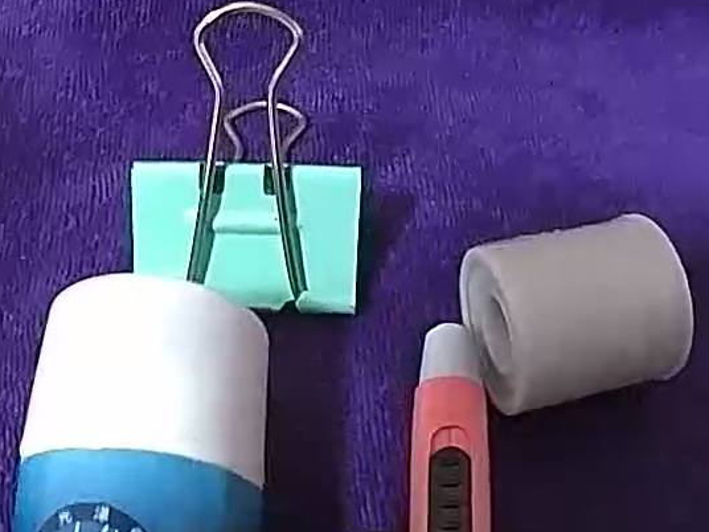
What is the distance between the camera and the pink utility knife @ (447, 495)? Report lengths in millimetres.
118 millimetres
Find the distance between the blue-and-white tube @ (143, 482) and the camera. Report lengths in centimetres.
9.4 centimetres
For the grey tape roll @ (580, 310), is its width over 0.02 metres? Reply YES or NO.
YES
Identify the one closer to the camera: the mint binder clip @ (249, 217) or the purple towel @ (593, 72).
the mint binder clip
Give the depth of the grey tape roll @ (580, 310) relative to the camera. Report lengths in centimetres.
12.4 centimetres
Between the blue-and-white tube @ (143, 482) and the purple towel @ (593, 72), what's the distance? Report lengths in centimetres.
14.2 centimetres
